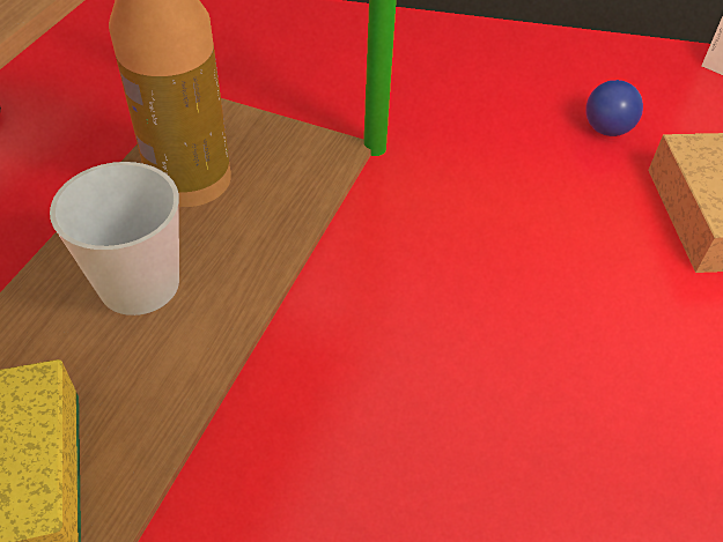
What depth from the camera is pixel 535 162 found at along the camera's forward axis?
628mm

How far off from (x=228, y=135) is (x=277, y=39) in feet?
0.488

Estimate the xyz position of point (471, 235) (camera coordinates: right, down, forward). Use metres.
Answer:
(0.081, -0.027, 0.574)

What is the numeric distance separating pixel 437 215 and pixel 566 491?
228mm

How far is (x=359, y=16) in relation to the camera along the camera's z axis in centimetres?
75.8

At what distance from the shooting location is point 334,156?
616 mm

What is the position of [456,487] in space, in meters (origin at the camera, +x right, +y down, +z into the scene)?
(0.054, 0.124, 0.445)

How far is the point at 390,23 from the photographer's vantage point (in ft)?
1.766

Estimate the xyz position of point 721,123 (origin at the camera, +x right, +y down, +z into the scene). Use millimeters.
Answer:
(313, -129, 669)

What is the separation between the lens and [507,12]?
3.274 ft

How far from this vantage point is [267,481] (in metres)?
0.445

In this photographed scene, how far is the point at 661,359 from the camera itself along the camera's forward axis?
1.660 ft

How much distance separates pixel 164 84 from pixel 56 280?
0.495 feet

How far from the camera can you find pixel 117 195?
50.5cm

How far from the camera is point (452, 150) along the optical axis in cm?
63.4
